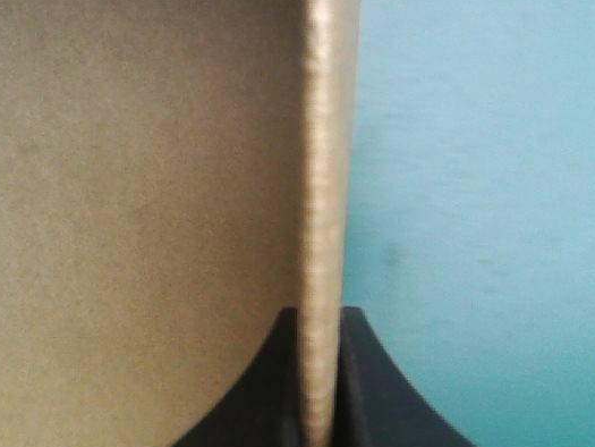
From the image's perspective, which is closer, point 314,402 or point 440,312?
point 314,402

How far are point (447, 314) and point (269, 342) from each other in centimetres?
15.7

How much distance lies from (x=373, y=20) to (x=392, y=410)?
0.604ft

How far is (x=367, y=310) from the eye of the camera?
0.792 feet

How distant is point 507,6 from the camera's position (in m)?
0.23

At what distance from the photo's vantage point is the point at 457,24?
0.23m

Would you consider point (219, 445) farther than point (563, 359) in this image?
No

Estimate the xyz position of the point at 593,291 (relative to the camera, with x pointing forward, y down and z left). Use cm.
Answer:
(24.1, 2.9, -12.8)

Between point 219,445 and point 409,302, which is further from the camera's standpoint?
point 409,302

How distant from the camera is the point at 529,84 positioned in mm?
230

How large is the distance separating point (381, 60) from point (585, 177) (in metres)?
0.10

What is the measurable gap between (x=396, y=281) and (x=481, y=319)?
0.04m

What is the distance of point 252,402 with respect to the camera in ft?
0.27

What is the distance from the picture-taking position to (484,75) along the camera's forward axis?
9.05 inches

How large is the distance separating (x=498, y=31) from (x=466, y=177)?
0.06 meters

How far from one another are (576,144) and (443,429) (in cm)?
19.4

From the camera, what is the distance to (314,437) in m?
0.09

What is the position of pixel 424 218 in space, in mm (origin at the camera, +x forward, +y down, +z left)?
(237, -2, -54)

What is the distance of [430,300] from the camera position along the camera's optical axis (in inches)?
9.49

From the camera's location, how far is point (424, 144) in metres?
0.23

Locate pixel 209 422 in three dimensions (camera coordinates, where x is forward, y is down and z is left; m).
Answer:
(0.078, 0.027, 0.012)
